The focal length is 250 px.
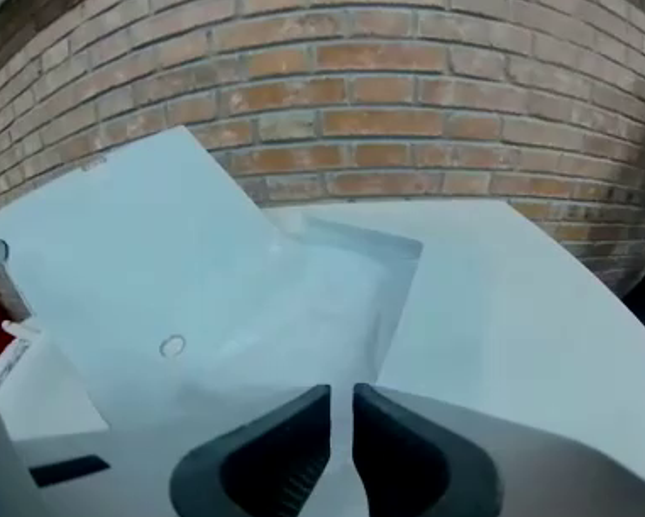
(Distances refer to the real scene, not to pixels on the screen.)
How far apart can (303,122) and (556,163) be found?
562 mm

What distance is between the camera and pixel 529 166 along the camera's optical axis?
1.463ft

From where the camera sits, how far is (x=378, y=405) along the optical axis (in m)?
0.080

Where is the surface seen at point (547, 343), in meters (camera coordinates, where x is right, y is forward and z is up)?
(0.223, 0.194, -0.084)

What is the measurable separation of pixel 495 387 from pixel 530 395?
0.108ft

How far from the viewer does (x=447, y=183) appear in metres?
0.489

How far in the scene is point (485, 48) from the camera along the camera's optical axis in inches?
13.34

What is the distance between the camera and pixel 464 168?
46.7 cm

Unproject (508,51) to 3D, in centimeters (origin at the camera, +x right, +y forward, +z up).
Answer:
(33.8, 33.2, 39.3)

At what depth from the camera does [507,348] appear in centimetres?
20.1

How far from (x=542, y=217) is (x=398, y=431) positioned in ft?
2.279

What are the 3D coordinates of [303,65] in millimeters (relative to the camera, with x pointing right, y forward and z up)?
(-38, 392, 338)

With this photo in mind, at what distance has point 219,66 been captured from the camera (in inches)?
15.54

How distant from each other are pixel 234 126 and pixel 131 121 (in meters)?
0.240

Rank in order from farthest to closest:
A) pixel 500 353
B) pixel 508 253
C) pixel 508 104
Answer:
pixel 508 104, pixel 508 253, pixel 500 353

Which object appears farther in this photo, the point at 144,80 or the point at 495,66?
the point at 144,80

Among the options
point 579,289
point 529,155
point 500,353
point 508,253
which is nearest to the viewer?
point 500,353

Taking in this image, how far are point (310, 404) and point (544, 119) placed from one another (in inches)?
25.69

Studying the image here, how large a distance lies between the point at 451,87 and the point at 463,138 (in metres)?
0.101

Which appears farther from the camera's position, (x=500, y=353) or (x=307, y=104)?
(x=307, y=104)

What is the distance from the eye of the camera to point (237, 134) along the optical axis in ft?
1.520

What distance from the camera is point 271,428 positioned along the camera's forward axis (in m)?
0.070
